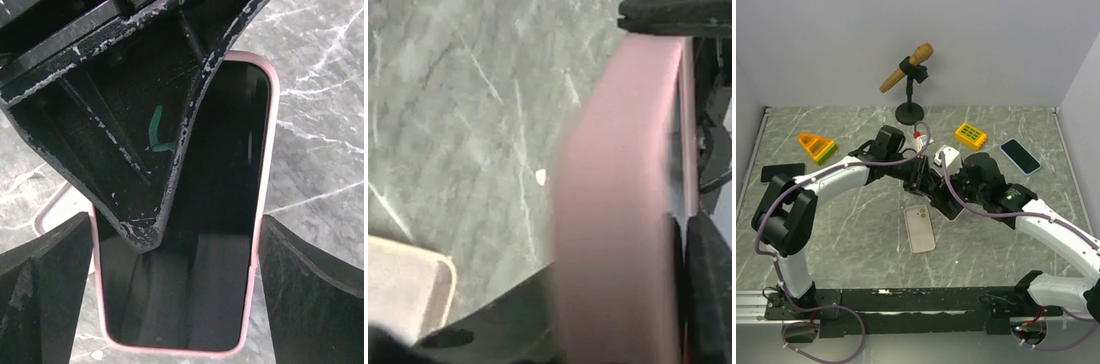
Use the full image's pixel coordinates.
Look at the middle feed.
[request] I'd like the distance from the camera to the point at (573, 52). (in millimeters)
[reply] 362 mm.
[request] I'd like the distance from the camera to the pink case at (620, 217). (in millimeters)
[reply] 71 mm.
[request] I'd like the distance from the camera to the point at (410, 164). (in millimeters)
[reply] 290 mm.
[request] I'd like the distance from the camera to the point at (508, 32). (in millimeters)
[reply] 323 mm.
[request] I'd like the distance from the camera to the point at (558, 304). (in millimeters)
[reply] 72 mm.
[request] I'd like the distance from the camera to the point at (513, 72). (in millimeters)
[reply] 328 mm.
